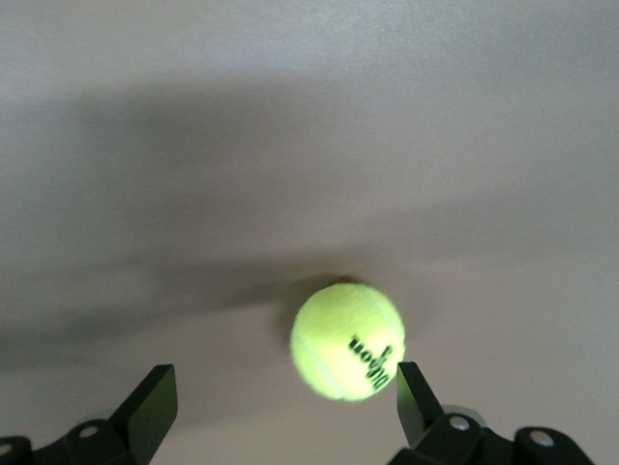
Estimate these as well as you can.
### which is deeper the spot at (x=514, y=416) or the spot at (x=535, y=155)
the spot at (x=514, y=416)

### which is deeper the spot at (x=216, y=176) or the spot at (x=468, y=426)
the spot at (x=216, y=176)

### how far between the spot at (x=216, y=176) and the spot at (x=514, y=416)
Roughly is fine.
31 cm

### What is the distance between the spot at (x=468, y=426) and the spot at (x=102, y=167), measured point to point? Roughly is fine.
21 cm

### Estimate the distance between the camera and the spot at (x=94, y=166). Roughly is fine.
20 cm

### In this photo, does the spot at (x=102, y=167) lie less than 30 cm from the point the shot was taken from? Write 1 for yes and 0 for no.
1

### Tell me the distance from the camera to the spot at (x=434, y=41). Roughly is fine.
19 cm

